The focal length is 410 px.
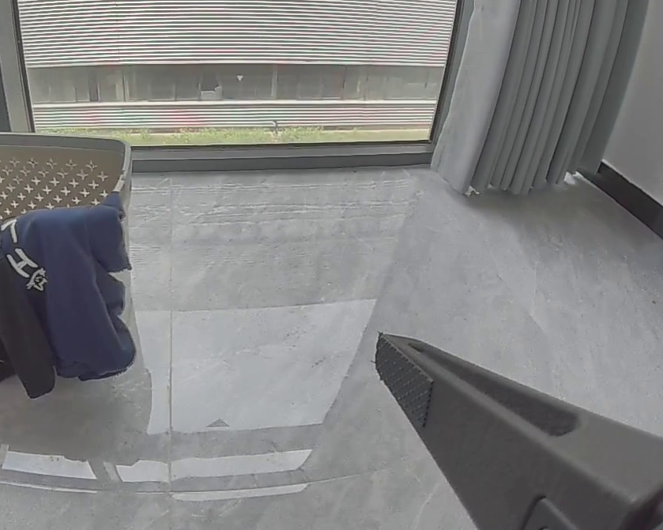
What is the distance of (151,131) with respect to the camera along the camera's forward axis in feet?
3.861

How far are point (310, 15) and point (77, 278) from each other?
3.441 feet

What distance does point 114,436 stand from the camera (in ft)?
1.989

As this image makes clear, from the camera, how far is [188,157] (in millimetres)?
1201

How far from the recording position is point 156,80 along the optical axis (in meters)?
1.067

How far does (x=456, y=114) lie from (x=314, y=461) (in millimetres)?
1065

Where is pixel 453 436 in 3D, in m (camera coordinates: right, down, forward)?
(0.028, 0.038, 0.096)

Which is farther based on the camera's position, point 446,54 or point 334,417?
point 446,54

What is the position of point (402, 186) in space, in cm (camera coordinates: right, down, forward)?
(23.9, -24.9, 139.5)

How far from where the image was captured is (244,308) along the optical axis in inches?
34.64

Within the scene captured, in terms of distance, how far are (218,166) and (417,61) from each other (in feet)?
2.592

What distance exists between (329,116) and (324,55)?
0.224m

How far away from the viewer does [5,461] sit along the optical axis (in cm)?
50.5

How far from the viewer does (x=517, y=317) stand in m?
1.016

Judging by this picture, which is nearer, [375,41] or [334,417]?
[334,417]

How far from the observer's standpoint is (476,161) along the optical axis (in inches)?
51.69

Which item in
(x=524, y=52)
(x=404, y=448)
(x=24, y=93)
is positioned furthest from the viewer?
(x=524, y=52)

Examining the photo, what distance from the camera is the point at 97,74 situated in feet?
3.220

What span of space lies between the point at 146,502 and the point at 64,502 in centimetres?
11.9

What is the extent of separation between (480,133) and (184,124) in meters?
0.930

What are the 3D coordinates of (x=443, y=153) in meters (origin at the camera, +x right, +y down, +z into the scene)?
(0.384, -0.347, 1.382)

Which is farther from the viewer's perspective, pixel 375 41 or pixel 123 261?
pixel 375 41

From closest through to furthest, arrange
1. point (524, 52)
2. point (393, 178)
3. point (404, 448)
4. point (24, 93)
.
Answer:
point (404, 448) < point (24, 93) < point (524, 52) < point (393, 178)
